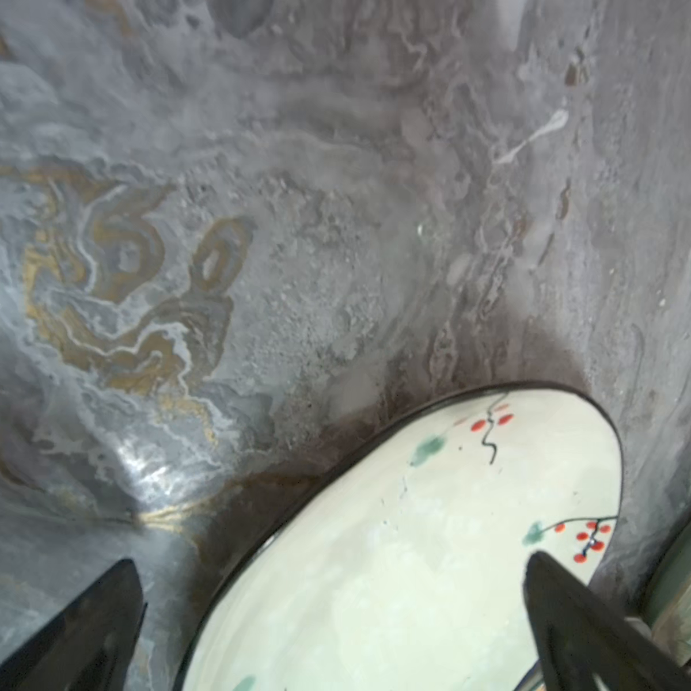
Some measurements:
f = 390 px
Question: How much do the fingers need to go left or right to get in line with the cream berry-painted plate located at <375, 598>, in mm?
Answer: Right: 17 millimeters.

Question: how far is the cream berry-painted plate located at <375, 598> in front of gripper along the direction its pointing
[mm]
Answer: 36 millimeters.

